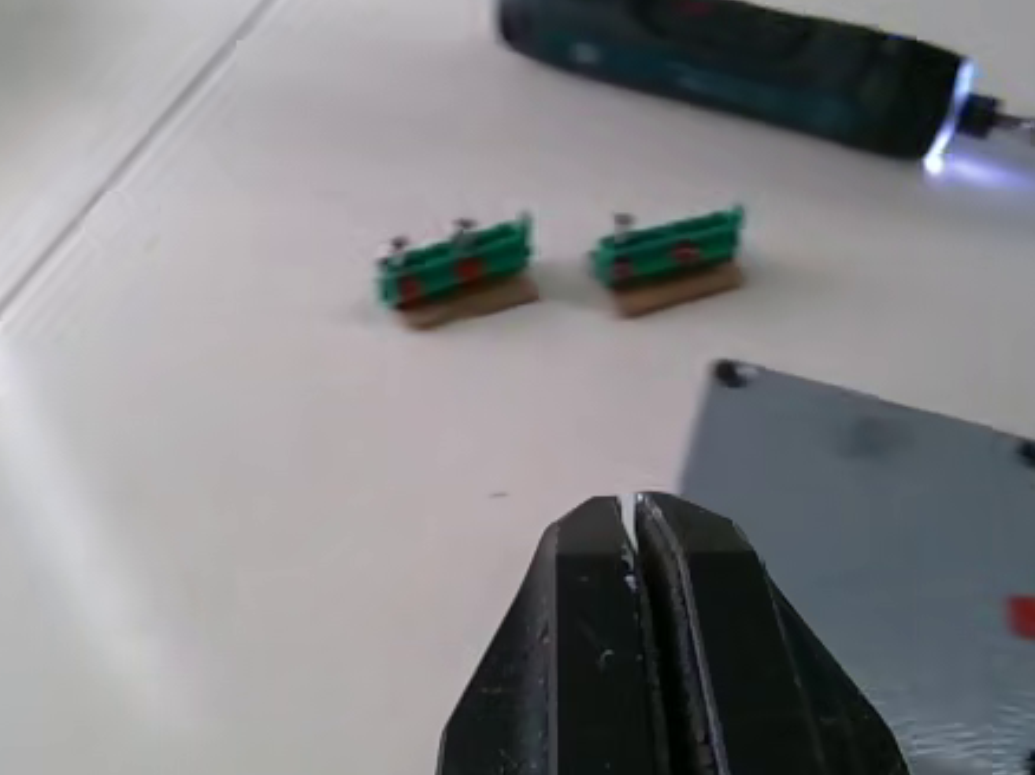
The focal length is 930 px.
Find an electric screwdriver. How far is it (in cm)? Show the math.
Position in the image: (861, 88)
Edge pixels: (803, 132), (833, 20)
Apparent size = √((833 − 803)² + (132 − 20)²) = 116 px
Real size ≈ 3.9 cm
Distance from the camera = focal length × real size ÷ apparent size = 930 × 3.9 ÷ 116 = 31.3 cm
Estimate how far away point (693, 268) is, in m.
0.29
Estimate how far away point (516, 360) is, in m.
0.27
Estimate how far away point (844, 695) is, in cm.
6.7
